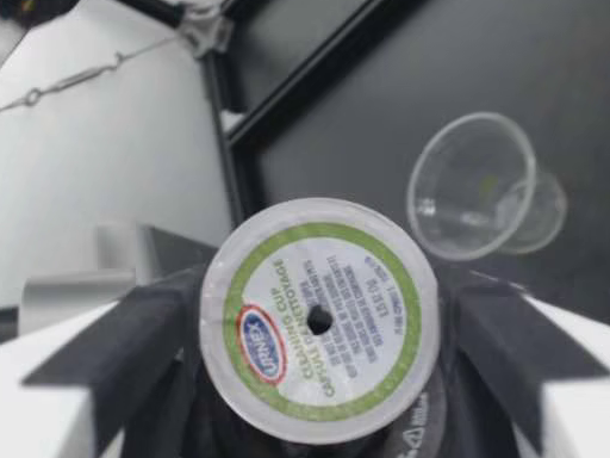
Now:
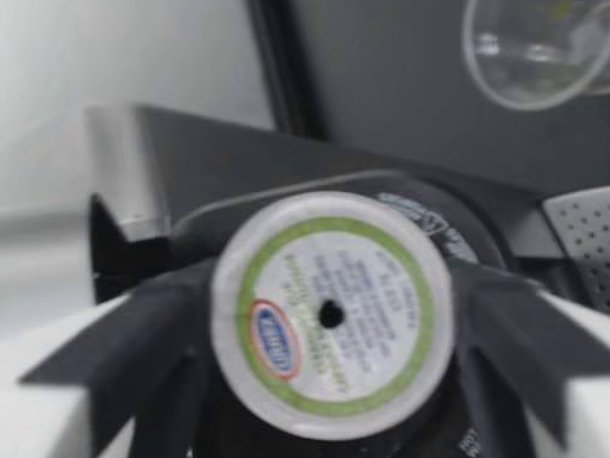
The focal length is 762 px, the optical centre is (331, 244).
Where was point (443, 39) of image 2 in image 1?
[391, 205]
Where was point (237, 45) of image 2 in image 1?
[211, 203]
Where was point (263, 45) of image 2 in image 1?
[234, 205]
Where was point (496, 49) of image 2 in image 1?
[433, 210]
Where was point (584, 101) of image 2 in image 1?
[506, 260]
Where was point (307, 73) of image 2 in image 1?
hidden
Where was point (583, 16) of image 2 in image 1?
[505, 190]
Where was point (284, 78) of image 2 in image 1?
hidden
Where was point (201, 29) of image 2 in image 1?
[181, 187]
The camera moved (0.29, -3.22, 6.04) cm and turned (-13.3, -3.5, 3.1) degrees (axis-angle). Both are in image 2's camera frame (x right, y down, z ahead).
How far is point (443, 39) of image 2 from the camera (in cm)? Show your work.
In image 1: (391, 205)
Lens distortion: small
With the camera's turn undone = (391, 205) rotated by (13.3, 3.5, -3.1) degrees = (434, 17)
Disparity in y = 17 − 39 = -22 px
Pixels from centre = 17 − 244 = -227 px
Depth = (focal length × move down − pixels from centre × move ahead) / disparity = (762 × (-3.22) − (-227) × 6.04) / (-22) = (-2453.64 − (-1371.08)) / (-22) = -1082.56 / (-22) = 49.2 cm
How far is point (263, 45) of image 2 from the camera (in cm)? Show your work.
In image 1: (234, 205)
Lens distortion: small
With the camera's turn undone = (234, 205) rotated by (13.3, 3.5, -3.1) degrees = (271, 27)
Disparity in y = 27 − 45 = -18 px
Pixels from centre = 27 − 244 = -217 px
Depth = (focal length × move down − pixels from centre × move ahead) / disparity = (762 × (-3.22) − (-217) × 6.04) / (-18) = (-2453.64 − (-1310.68)) / (-18) = -1142.96 / (-18) = 63.5 cm
